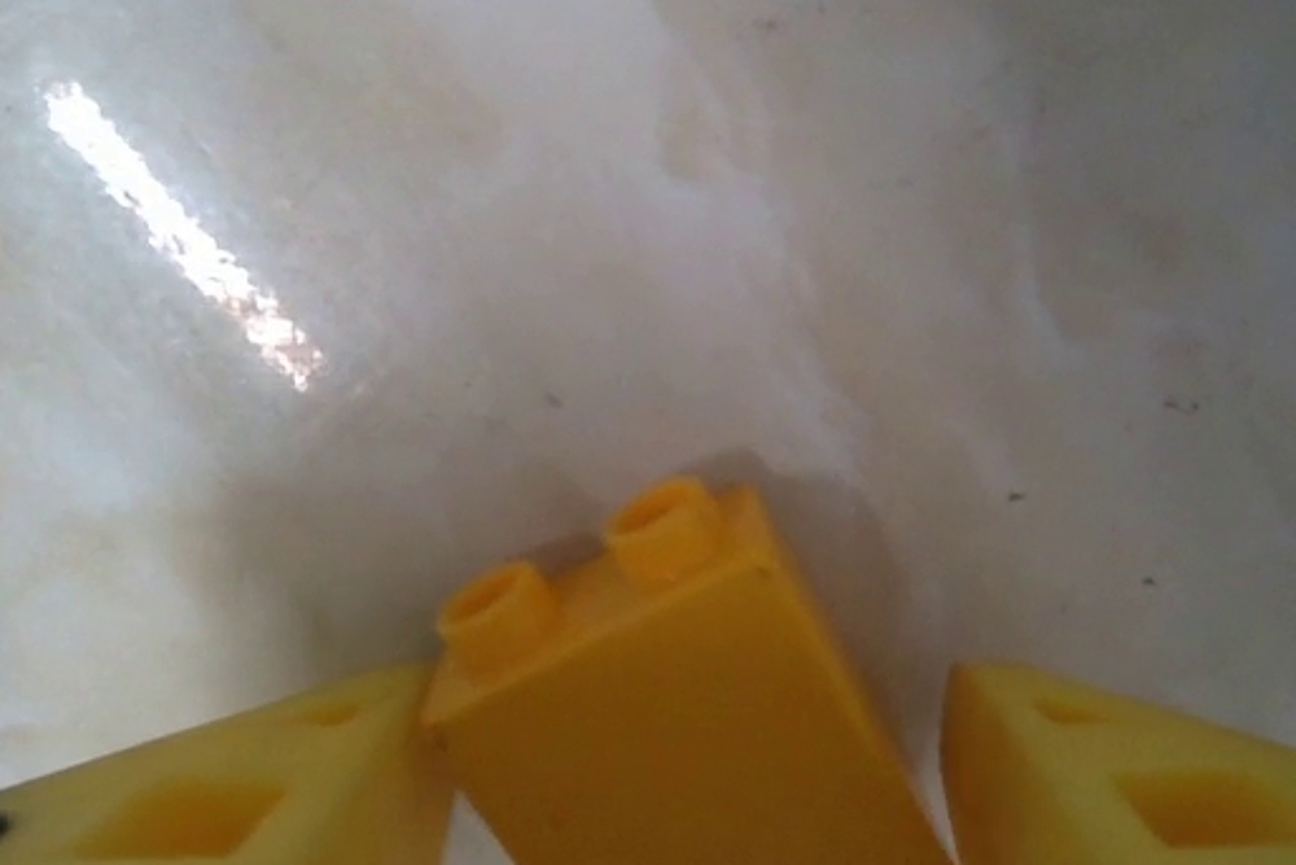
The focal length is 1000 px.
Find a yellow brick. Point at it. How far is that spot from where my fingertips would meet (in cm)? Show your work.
Where the fingertips would meet: pixel (700, 711), depth ≈ 9.3 cm
Yellow brick: pixel (651, 714), depth ≈ 7.7 cm
Ahead = object depth - fingertip depth = 7.7 - 9.3 = -1.6 cm
Right of the fingertips ≈ -0.4 cm
Down from the fingertips ≈ -0.6 cm
Distance = √(ahead² + right² + down²) = √((-1.6)² + (-0.4)² + (-0.6)²) = 1.8 cm
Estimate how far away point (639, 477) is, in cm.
8.9
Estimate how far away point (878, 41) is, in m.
0.082
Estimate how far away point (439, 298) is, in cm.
8.5
